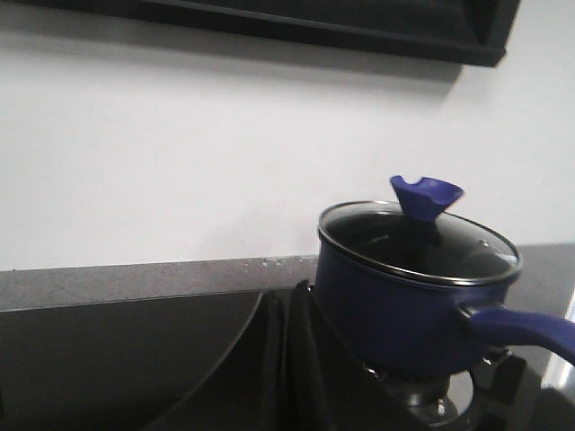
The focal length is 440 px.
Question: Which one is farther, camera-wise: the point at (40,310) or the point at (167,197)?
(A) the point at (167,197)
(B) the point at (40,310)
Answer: (A)

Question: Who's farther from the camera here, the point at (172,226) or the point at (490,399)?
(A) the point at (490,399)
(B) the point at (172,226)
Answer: (B)

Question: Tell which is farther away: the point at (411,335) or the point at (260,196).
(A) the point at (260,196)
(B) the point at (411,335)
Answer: (A)

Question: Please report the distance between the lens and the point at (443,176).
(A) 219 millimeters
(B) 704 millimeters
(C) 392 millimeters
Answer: (B)

